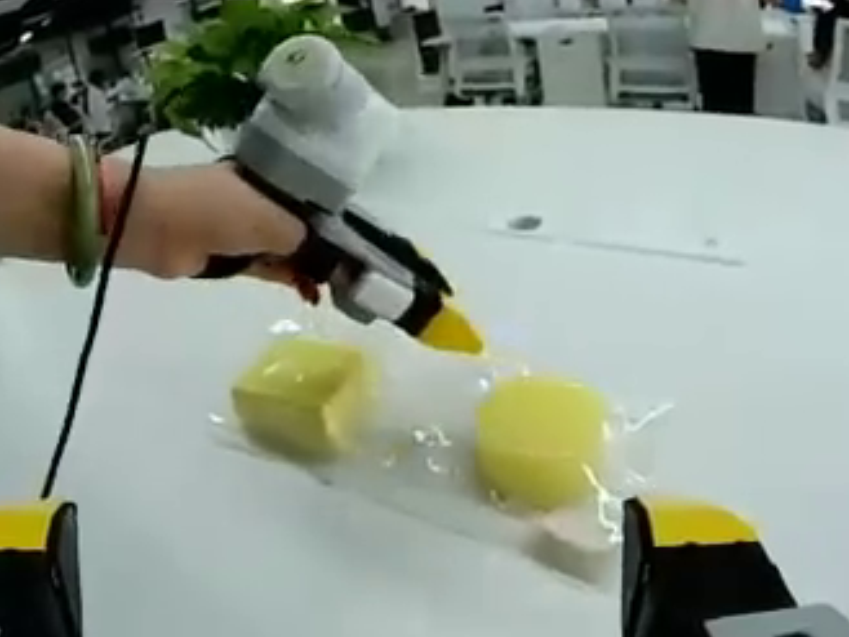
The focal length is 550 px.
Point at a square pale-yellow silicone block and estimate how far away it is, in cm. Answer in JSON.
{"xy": [300, 395], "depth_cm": 34.6}
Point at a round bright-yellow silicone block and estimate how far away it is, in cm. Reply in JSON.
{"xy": [545, 439], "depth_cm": 27.1}
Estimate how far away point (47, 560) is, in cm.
7.7
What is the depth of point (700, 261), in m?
0.445
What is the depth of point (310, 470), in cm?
34.0
